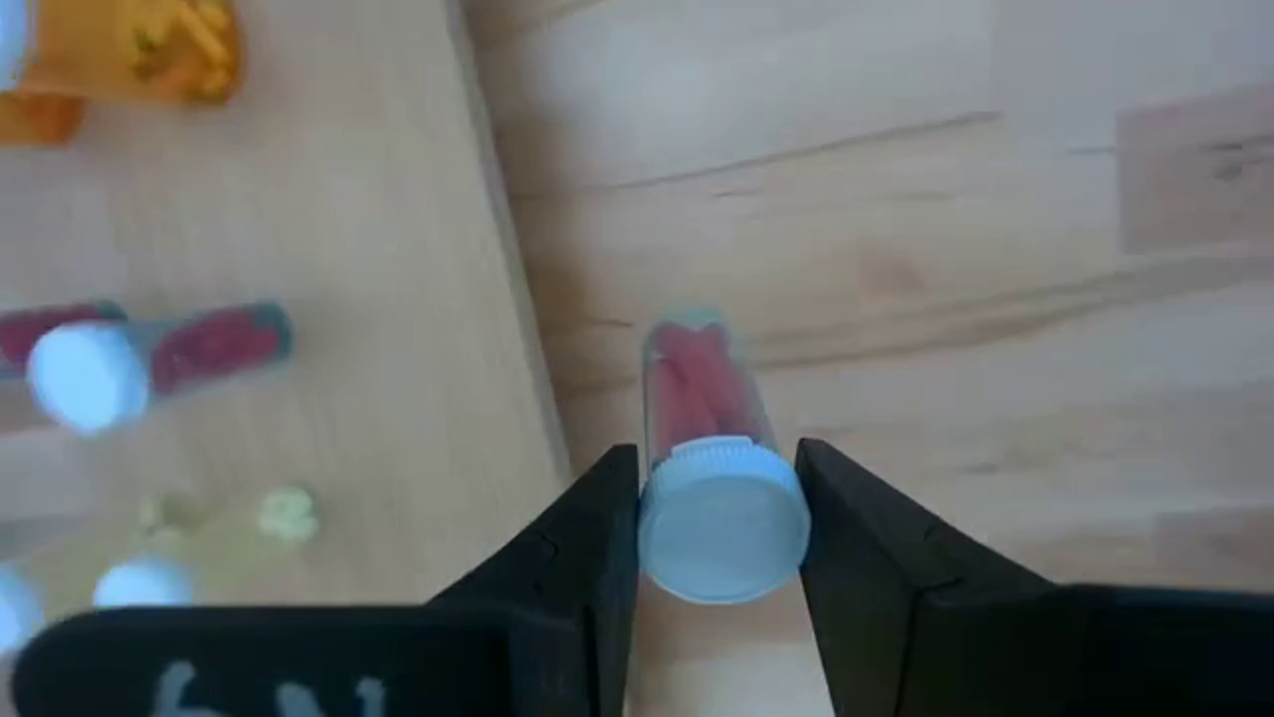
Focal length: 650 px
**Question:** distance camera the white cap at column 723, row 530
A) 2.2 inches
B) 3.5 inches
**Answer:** B)

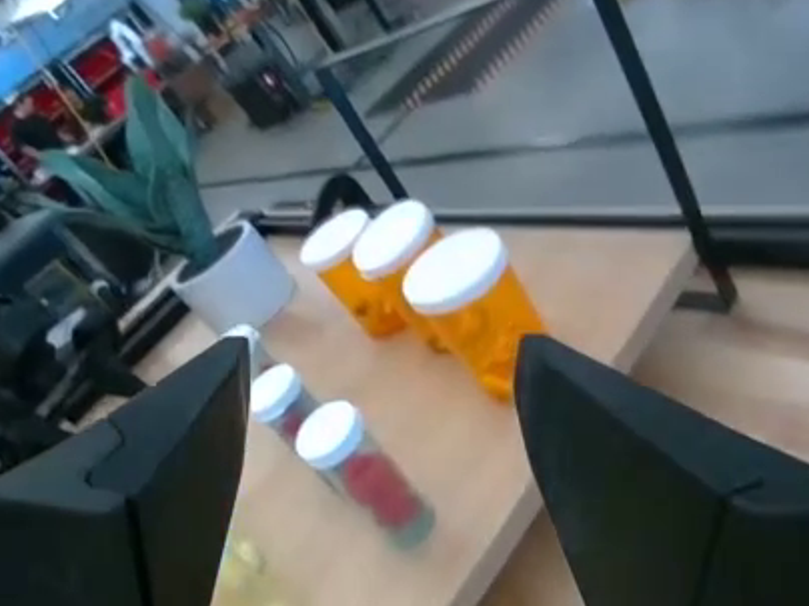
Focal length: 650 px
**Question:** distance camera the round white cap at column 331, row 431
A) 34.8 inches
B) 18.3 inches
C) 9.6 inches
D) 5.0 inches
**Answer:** C)

